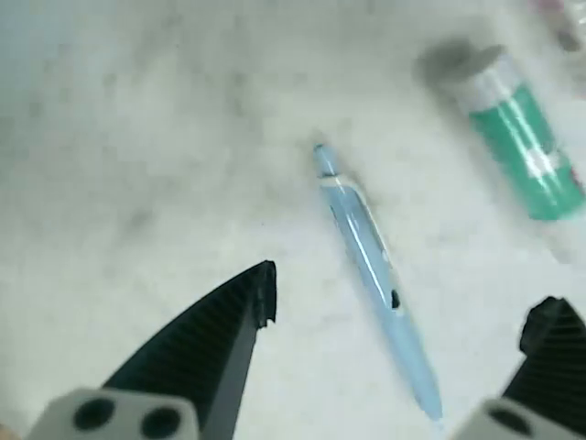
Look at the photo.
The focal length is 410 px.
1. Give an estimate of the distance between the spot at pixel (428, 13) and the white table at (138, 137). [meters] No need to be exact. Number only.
0.11
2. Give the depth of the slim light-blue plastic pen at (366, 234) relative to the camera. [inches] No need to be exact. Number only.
7
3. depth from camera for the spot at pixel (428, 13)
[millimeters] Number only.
144
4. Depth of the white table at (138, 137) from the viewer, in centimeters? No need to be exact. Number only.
15
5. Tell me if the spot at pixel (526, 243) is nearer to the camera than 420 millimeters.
Yep.
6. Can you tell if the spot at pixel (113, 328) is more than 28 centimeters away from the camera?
Nope.
